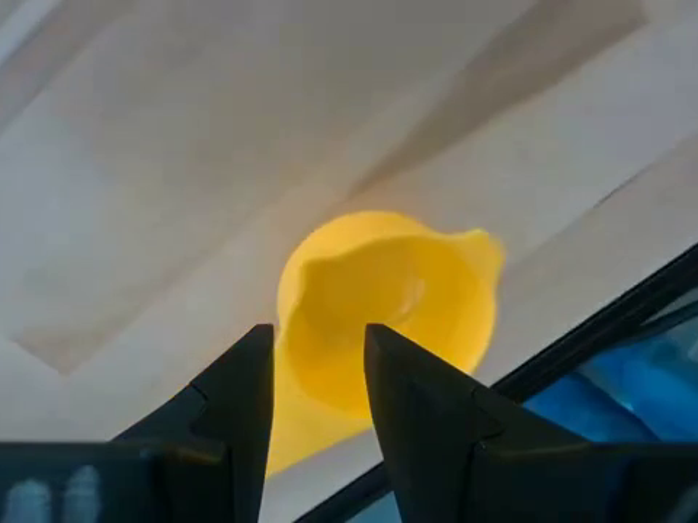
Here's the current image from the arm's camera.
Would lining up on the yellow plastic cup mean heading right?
yes
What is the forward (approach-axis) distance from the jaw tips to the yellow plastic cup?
~6 centimeters
